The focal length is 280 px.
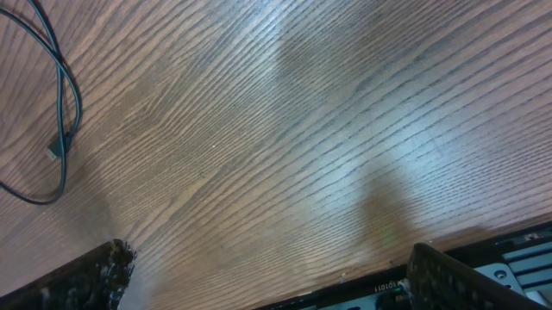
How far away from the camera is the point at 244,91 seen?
0.238 metres

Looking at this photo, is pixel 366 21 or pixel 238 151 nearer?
pixel 366 21

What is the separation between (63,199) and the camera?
0.354m

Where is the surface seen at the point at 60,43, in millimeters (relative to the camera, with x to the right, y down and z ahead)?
(-189, -98, 246)

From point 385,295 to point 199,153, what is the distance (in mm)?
229

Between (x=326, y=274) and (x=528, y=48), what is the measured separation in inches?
11.04

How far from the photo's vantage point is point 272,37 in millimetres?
212

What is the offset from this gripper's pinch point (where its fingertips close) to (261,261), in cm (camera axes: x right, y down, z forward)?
(-1.4, 9.8, 25.0)

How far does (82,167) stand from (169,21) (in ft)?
0.683

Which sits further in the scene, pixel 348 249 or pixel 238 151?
pixel 348 249

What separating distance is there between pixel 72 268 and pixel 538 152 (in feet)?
0.989

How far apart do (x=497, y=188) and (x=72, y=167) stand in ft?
1.427

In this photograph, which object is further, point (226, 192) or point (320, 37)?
point (226, 192)

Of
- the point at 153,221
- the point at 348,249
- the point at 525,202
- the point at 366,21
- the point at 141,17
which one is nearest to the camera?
the point at 366,21

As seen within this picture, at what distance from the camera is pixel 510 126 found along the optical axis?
0.213 m

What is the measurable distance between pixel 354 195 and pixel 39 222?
1.404 feet

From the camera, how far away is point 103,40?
0.237m

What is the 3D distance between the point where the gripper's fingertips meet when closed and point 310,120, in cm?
16.2

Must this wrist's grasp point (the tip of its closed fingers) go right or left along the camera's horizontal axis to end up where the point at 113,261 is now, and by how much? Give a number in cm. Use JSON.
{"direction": "left", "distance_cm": 4.8}

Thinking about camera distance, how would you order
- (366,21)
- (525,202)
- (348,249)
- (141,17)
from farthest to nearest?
(348,249) → (525,202) → (141,17) → (366,21)

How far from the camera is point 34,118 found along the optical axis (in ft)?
0.968

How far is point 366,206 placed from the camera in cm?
27.5

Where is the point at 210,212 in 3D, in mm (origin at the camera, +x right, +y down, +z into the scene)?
(-72, 66, 318)

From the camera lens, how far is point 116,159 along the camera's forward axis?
30.3cm

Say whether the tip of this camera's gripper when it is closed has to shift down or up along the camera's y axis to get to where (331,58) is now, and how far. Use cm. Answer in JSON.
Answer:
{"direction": "up", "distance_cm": 10.8}

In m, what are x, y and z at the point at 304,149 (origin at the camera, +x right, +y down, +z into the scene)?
(0.029, -0.004, 0.256)

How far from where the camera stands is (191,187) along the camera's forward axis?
304 millimetres
